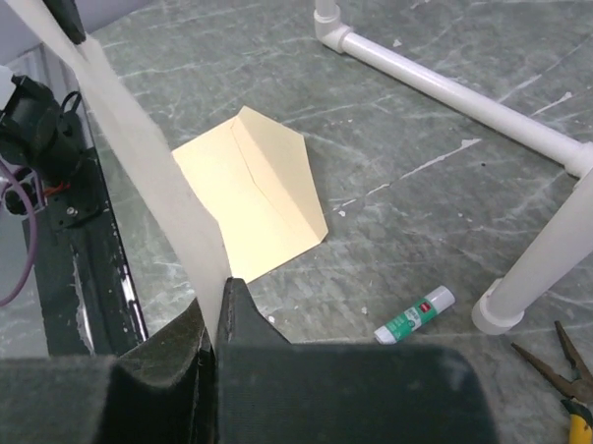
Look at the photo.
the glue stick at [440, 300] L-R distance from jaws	right: 8 inches
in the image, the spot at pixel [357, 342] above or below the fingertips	below
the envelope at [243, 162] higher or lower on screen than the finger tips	higher
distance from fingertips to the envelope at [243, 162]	16 inches
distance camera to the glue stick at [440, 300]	16 inches
